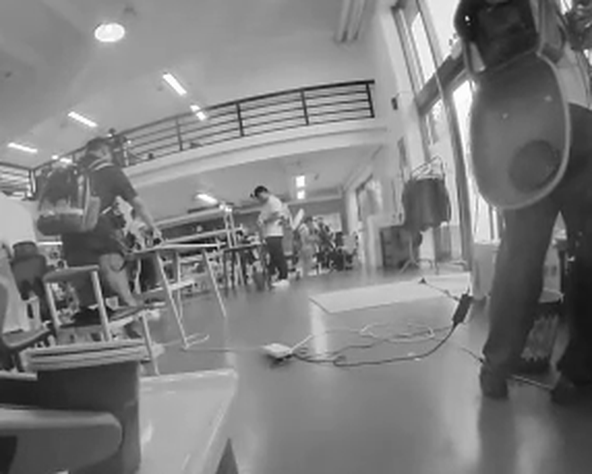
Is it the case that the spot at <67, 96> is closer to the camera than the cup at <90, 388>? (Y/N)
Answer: N
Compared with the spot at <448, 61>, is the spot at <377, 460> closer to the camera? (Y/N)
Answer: Y
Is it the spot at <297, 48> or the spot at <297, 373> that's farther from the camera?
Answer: the spot at <297, 48>
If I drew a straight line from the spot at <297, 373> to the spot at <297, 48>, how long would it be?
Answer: 21.0 ft
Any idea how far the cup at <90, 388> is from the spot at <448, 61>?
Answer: 15.2 ft
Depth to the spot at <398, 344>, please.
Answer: 5.4 ft
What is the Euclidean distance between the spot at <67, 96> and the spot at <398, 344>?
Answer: 25.8 ft
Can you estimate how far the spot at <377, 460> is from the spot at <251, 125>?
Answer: 20.4 ft
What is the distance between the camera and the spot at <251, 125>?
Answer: 20.2 ft
